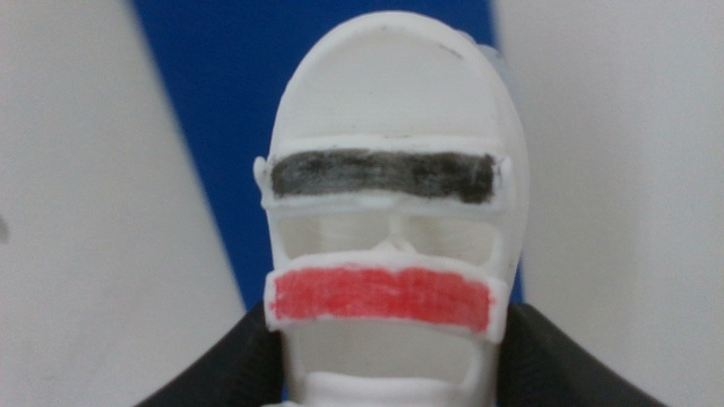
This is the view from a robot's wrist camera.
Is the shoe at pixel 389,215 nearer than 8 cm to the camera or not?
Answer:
no
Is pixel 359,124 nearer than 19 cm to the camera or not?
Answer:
yes
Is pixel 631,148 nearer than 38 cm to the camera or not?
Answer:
yes
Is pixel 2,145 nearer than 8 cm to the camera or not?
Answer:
no
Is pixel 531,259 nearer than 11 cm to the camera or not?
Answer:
no
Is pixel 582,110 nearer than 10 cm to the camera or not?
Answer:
no
